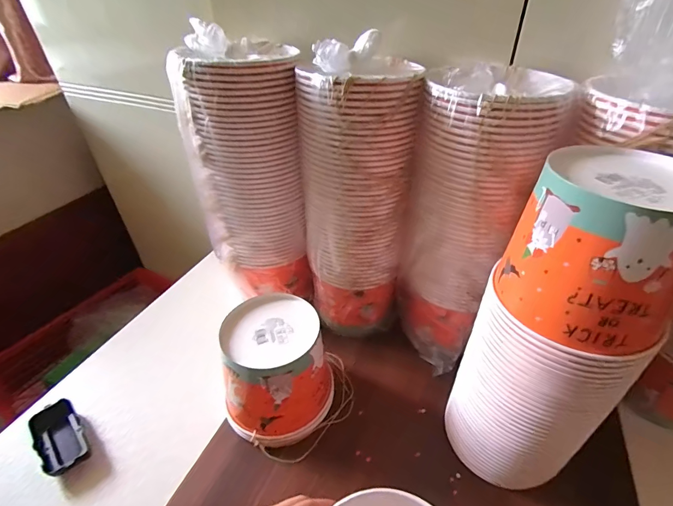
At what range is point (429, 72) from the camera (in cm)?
46.9

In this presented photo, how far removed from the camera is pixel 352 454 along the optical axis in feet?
1.655

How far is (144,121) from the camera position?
3.912 feet

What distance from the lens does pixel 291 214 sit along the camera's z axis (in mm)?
609

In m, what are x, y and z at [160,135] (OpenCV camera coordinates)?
(-0.602, -0.405, 1.287)

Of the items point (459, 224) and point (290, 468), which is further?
point (290, 468)

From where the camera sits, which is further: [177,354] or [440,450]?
[177,354]

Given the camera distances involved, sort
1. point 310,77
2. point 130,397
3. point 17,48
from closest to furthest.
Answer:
point 310,77, point 130,397, point 17,48

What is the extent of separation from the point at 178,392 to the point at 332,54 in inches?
22.32

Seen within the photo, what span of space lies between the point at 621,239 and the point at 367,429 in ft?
1.398

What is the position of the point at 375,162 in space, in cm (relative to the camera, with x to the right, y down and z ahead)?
(5.2, -11.8, 46.6)

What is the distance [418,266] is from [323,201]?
0.167 m

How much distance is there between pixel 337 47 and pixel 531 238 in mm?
332

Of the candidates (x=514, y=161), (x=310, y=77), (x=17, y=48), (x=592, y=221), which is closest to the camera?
(x=592, y=221)

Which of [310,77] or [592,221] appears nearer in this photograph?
[592,221]

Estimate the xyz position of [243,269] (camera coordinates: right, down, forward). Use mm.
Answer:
(-164, 29, 654)

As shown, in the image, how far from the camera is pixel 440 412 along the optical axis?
0.546 meters

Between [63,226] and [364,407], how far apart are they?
3.490 feet

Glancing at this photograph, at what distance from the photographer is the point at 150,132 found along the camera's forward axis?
1.257 meters

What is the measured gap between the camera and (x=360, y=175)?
47.7 cm

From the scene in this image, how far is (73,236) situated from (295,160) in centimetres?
98.4

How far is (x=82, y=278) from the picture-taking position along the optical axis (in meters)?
1.318

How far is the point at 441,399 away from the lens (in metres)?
0.563
